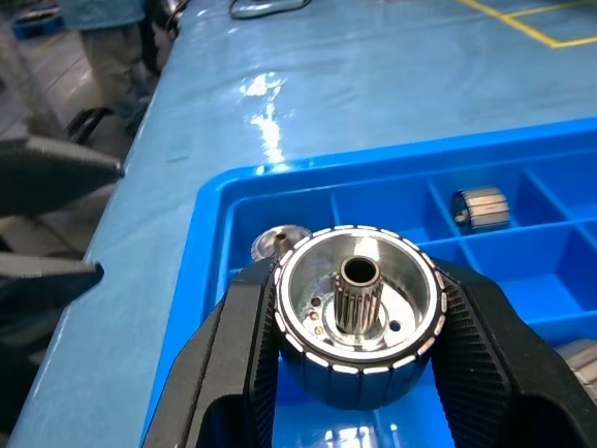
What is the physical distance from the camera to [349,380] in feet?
0.24

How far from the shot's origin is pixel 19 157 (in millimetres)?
132

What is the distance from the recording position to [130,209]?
1.106 ft

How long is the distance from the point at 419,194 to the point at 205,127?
0.937 feet

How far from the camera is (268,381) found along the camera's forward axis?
7.1 cm

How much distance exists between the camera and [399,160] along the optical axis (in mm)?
218

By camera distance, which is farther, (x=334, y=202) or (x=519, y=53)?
(x=519, y=53)

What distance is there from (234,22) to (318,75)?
0.36 metres

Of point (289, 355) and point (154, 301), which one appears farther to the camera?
point (154, 301)

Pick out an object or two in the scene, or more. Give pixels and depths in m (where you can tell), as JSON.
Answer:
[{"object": "person", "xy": [94, 19]}, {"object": "roller", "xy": [356, 287], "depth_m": 0.076}]

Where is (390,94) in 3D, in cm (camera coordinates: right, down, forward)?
(10.1, -14.2, 45.1)

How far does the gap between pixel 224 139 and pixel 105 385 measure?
267 mm

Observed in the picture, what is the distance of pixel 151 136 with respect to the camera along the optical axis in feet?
1.45

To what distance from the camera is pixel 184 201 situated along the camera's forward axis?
1.104 feet

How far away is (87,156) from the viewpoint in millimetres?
140

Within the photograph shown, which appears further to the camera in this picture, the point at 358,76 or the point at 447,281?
the point at 358,76

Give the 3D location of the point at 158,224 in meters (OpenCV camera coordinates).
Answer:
(-0.107, 0.000, 0.316)
